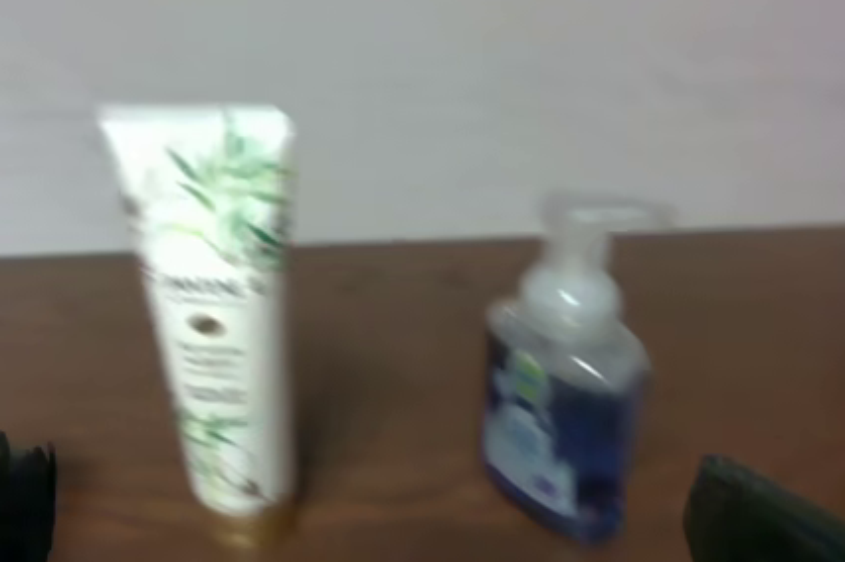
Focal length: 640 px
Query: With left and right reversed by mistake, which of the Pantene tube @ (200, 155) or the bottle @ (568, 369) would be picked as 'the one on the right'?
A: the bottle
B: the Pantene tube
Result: B
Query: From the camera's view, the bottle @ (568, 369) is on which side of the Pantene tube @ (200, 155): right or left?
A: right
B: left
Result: A
